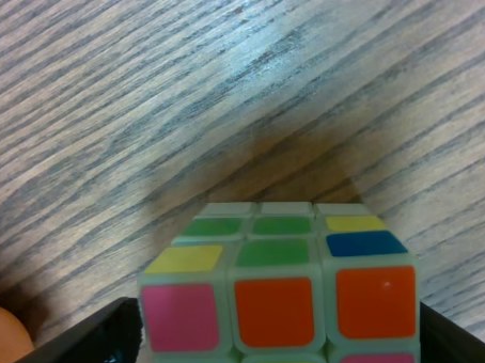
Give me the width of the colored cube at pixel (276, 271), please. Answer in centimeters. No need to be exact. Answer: 2cm.
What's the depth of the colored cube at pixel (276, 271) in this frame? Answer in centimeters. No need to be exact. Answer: 7cm.
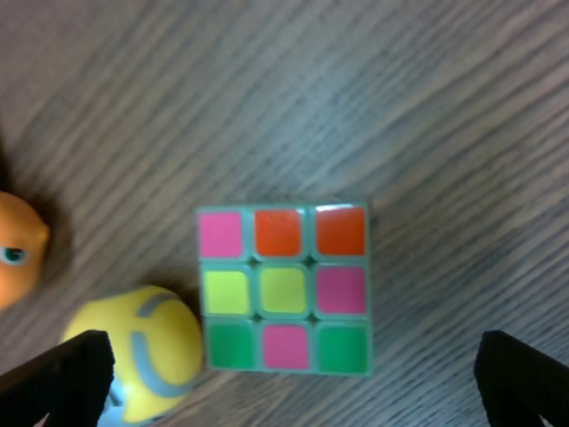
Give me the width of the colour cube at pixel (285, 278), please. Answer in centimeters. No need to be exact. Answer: 5cm.
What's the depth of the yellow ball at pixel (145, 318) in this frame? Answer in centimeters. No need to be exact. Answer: 15cm.
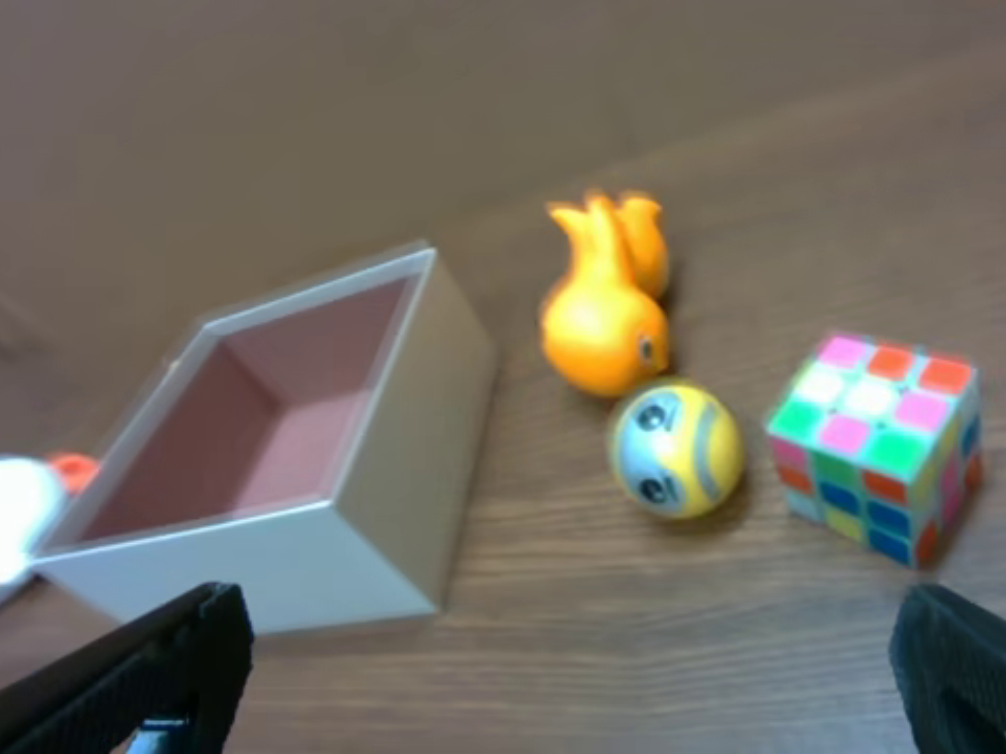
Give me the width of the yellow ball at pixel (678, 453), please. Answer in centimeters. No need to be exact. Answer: 6cm.
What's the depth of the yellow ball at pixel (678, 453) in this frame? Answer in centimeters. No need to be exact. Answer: 28cm.
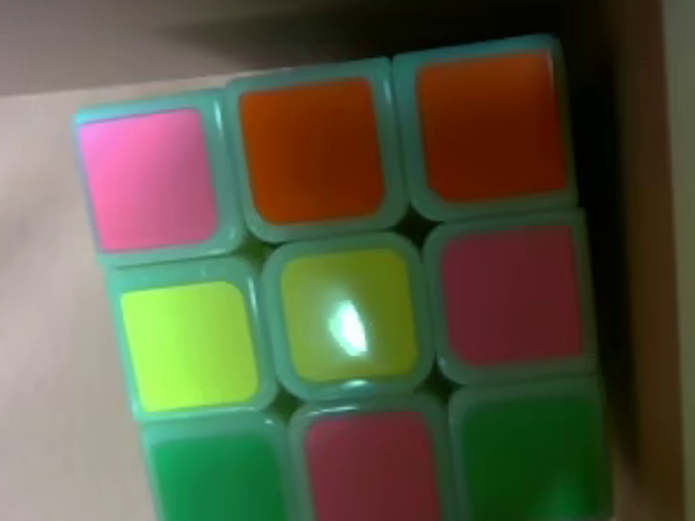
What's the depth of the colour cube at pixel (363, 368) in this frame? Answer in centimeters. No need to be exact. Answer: 8cm.
